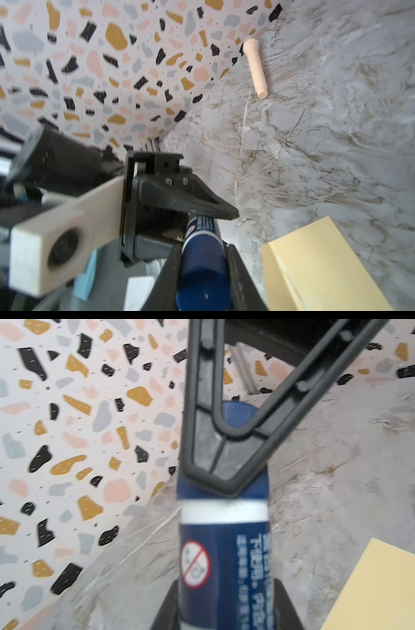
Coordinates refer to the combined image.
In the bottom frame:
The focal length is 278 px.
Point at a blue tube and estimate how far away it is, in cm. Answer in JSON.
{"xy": [223, 579], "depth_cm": 6.5}
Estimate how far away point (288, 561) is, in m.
0.36
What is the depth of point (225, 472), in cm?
6.7
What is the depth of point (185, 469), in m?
0.07
